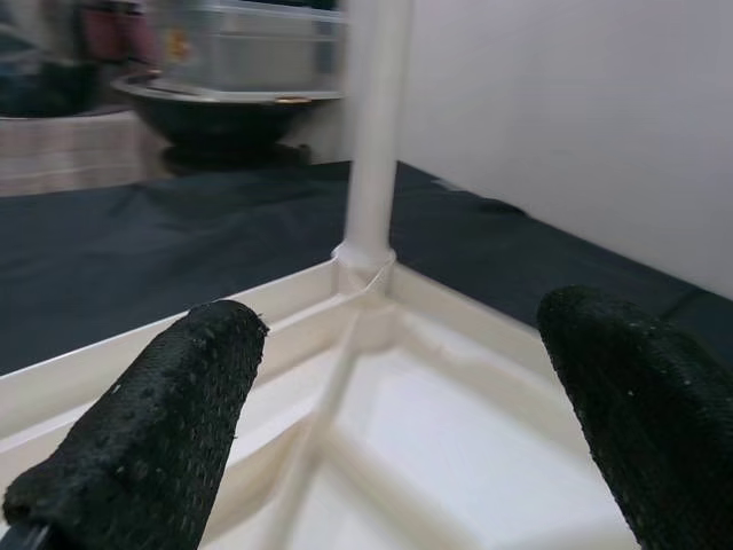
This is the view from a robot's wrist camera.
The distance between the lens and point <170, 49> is 33.4 in.
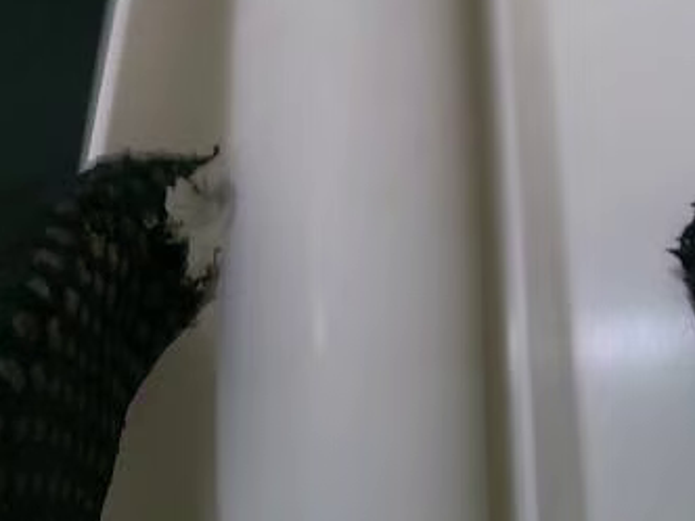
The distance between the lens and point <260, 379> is 3.8 in.
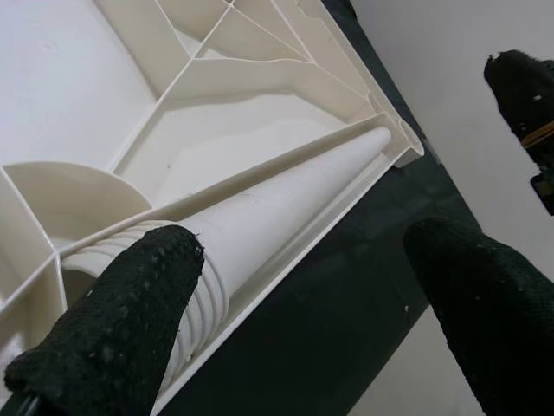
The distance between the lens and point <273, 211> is 6.3 in.
